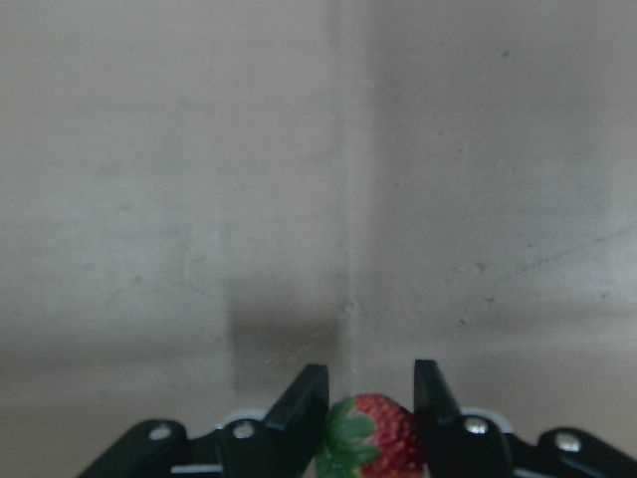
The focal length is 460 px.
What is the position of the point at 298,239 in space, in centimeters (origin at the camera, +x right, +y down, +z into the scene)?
(-0.8, 0.0, 16.4)

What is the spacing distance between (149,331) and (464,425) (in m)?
0.106

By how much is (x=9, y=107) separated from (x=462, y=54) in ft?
0.504

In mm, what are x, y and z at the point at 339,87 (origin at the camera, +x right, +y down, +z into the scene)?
(7, -54, 162)

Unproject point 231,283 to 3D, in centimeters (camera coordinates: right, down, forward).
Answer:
(-3.1, 1.5, 16.1)

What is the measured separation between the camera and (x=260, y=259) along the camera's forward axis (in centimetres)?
16.2

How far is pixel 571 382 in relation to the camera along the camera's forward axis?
187mm

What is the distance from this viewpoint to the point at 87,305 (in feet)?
0.507

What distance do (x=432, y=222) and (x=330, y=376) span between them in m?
0.068

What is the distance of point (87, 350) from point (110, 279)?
25 millimetres

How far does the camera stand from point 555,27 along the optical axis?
17.2 cm

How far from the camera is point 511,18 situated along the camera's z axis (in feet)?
0.554

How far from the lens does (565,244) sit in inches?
7.12

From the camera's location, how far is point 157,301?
15.8 centimetres

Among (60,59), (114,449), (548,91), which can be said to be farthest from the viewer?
(548,91)

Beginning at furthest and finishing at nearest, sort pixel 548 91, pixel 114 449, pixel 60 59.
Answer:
pixel 548 91 → pixel 60 59 → pixel 114 449

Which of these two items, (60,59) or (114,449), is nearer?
(114,449)

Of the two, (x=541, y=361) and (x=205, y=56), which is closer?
(x=205, y=56)

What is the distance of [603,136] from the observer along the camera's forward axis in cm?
17.9

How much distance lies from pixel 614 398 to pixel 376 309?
111mm

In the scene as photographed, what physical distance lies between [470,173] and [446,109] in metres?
0.025

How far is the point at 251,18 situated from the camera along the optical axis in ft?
0.508

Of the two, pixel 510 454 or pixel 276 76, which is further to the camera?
pixel 276 76
